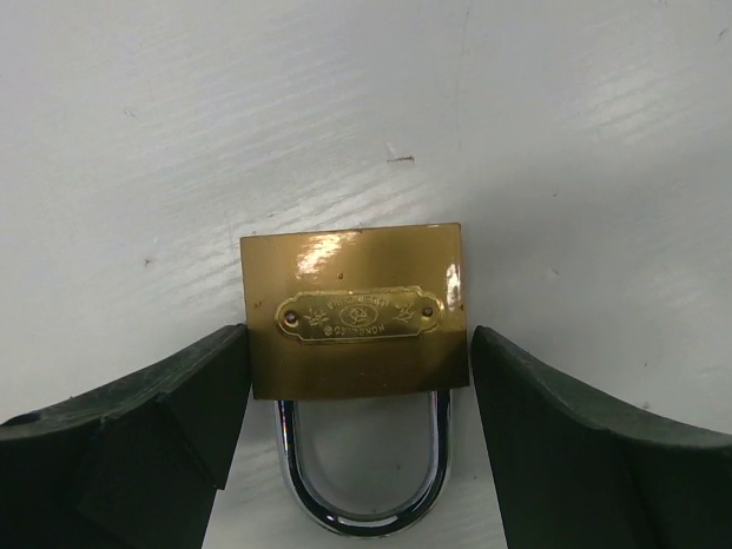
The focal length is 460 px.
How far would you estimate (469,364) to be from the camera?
15.0cm

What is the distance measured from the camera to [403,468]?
0.155 metres

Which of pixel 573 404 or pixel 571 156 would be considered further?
pixel 571 156

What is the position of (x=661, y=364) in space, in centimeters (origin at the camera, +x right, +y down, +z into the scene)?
(9.8, 3.0, 14.9)

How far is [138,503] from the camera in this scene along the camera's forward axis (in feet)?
0.263

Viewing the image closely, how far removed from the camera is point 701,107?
5.72 inches

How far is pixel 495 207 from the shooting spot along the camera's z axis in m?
0.149

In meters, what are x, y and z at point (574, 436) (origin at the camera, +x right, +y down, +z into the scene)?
(0.032, 0.025, 0.070)

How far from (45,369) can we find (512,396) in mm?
153

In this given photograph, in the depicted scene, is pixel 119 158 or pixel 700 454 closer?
pixel 700 454

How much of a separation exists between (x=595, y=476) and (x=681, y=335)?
113mm

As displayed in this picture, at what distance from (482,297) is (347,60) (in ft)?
0.290

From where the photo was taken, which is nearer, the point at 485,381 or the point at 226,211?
the point at 485,381

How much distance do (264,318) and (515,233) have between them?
0.084m

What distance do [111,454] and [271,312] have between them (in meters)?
0.071

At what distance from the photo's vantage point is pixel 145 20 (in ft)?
0.495

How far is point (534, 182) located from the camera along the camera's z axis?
0.148 meters

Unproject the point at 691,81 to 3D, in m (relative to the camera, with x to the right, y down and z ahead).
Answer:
(0.104, -0.062, 0.145)

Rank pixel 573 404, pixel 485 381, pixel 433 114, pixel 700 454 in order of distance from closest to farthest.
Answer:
pixel 700 454
pixel 573 404
pixel 485 381
pixel 433 114

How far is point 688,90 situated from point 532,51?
2.04 inches

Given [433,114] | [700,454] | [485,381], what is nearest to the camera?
[700,454]

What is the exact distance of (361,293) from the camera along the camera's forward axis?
0.453 ft

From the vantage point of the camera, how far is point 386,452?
0.154 meters
